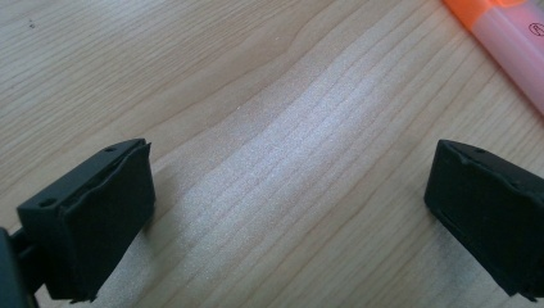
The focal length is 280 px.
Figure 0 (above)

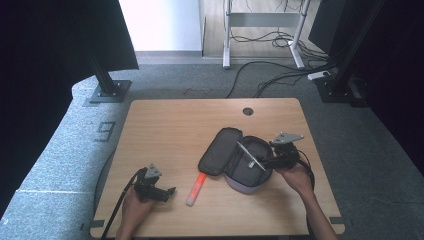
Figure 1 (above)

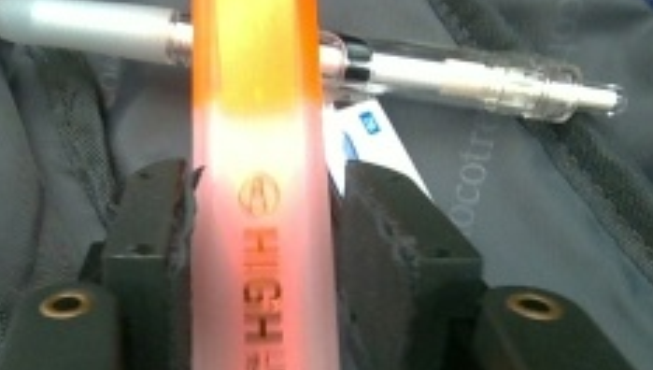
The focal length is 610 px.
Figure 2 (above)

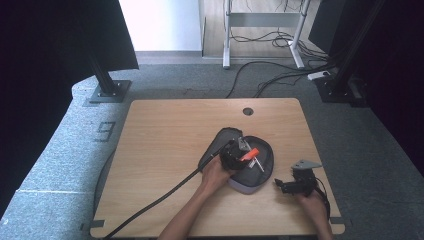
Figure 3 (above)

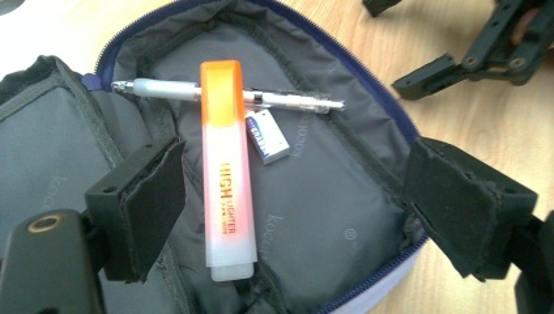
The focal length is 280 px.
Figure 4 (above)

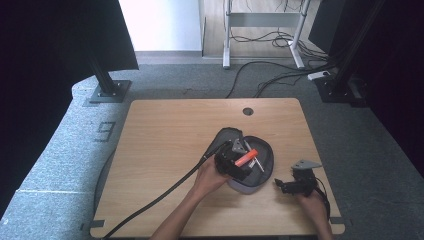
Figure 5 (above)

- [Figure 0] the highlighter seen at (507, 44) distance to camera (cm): 11.3
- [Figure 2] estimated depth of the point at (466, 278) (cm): 8.0
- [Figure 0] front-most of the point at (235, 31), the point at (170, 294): point at (170, 294)
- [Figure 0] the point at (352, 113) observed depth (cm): 11.1
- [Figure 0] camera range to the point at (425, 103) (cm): 11.3
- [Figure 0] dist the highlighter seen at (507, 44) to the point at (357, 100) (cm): 6.6
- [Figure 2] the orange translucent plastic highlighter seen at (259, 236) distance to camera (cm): 9.8
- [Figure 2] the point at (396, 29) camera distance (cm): 15.2
